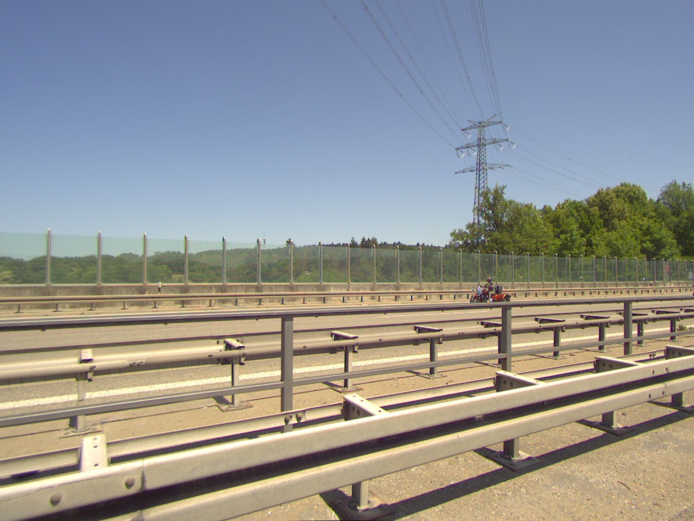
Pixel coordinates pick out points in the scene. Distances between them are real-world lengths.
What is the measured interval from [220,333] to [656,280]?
53.9 m

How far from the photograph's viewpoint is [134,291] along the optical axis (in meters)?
21.0

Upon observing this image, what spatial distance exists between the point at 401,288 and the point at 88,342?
68.5 ft

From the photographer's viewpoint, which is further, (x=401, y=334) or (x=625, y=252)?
(x=625, y=252)

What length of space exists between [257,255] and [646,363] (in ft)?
67.4

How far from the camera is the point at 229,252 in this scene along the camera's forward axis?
78.4 ft

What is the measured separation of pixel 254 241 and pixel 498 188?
53134 millimetres

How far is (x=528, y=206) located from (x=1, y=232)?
7424 cm

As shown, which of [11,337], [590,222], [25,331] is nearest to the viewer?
[11,337]

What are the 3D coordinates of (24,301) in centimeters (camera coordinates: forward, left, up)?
(1782, 1359, -163)

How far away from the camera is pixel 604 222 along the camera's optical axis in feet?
222

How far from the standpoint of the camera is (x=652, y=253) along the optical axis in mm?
55125

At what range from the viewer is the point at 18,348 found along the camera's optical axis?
8687mm

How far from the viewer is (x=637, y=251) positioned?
5246cm

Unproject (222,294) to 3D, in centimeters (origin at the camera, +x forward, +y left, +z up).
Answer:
(2217, 648, -168)

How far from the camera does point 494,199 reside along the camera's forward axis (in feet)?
223

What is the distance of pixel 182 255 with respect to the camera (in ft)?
73.4

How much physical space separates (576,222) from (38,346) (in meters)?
71.8

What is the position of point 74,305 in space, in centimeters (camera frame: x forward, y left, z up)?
(1976, 1270, -199)

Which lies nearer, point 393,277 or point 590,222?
point 393,277

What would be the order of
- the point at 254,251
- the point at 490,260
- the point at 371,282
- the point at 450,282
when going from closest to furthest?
the point at 254,251 → the point at 371,282 → the point at 450,282 → the point at 490,260

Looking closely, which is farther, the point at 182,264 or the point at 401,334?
the point at 182,264

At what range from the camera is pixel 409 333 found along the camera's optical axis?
210 inches
